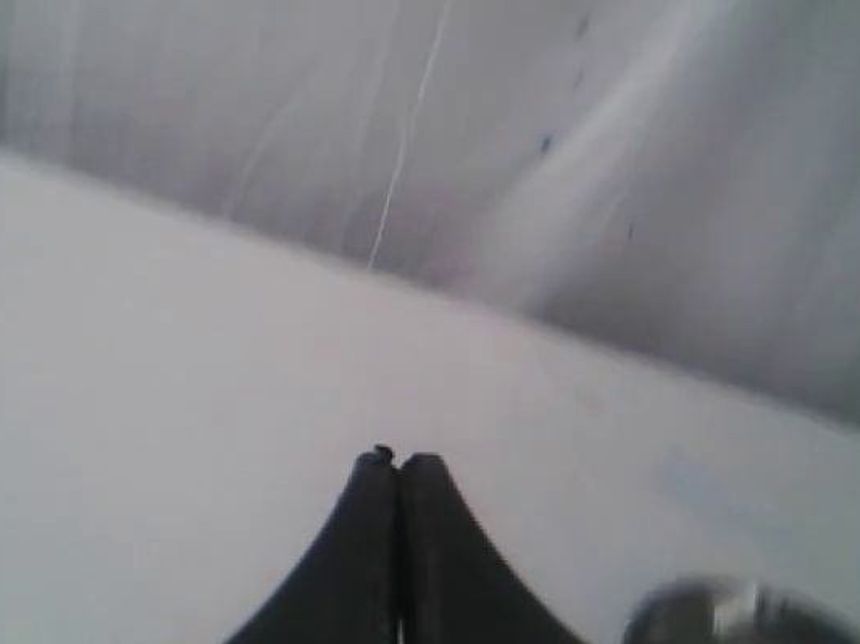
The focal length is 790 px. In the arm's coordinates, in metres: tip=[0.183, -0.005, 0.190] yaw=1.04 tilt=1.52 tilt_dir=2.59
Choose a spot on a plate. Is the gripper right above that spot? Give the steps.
Plate: pixel (733, 635)
Where the gripper would land: below the picture
Gap right in the picture ~ 0.291 m
Gap up in the picture ~ 0.258 m
Picture right, in the arm's axes = (cos(yaw), sin(yaw)) = (cos(1.04), sin(1.04)) = (0.506, 0.862)
Picture up, in the arm's axes = (-sin(yaw), cos(yaw)) = (-0.862, 0.506)
Move = gap right * picture right + gap up * picture up = 0.291 * (0.506, 0.862) + 0.258 * (-0.862, 0.506) = (-0.075, 0.381) m
Goal = tip + move = (0.183, -0.005) + (-0.075, 0.381) = (0.108, 0.376) m
Length of the move = sqrt((-0.075)**2 + 0.381**2) = 0.388 m
Lined up (within 0.02 m)? 0.388 >= 0.02, so no
